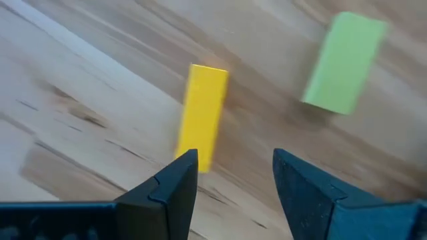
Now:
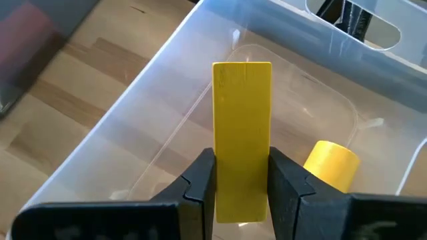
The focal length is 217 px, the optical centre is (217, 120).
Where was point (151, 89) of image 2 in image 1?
out of view
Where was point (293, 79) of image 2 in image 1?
out of view
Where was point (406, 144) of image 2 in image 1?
out of view
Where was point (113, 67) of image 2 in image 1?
out of view
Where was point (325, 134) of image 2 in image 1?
out of view
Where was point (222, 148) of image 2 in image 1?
moved
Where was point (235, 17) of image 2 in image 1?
out of view
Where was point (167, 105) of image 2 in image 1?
out of view
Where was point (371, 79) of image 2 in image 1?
out of view
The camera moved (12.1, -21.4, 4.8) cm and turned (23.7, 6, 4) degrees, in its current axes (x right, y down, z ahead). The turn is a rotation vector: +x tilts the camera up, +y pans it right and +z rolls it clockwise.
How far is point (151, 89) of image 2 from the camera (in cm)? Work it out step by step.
Match in image 1: out of view, so can't triangulate
Estimated depth: about 17.9 cm
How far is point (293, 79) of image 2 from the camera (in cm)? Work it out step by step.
Match in image 1: out of view, so can't triangulate
Estimated depth: about 18.1 cm
